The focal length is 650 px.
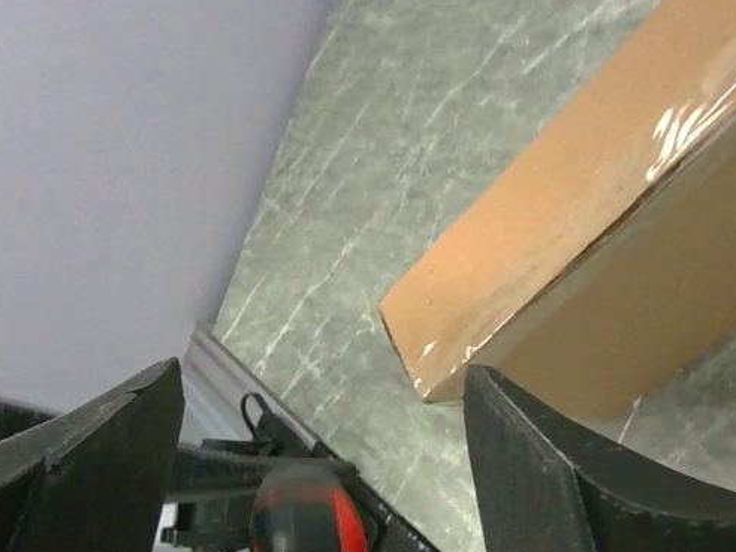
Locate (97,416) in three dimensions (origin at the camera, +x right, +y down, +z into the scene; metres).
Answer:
(-0.043, 0.023, 0.102)

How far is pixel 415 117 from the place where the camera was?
0.61m

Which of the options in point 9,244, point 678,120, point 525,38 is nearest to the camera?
point 678,120

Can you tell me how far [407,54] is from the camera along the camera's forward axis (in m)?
0.64

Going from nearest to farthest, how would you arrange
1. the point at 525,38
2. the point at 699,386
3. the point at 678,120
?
the point at 678,120
the point at 699,386
the point at 525,38

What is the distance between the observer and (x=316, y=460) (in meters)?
0.56

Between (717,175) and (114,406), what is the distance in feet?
0.74

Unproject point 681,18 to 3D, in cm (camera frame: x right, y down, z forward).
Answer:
(11.5, -9.5, 24.3)

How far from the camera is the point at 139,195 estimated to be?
2.325 feet

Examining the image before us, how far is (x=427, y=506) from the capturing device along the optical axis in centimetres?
50.7

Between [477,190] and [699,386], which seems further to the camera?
[477,190]

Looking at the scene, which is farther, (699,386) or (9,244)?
(9,244)

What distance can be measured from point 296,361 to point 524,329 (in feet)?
1.36

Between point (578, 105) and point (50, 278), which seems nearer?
point (578, 105)

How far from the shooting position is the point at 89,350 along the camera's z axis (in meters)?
0.73

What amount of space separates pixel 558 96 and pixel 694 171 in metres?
0.28

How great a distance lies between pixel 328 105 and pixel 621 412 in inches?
17.87

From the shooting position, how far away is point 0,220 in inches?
24.82

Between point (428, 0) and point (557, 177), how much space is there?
1.403ft

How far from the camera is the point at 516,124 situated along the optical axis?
1.714 ft

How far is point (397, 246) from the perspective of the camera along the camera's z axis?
1.939 ft

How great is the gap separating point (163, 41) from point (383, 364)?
405mm

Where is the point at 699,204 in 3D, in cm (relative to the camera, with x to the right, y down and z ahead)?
(12.7, -2.7, 25.3)
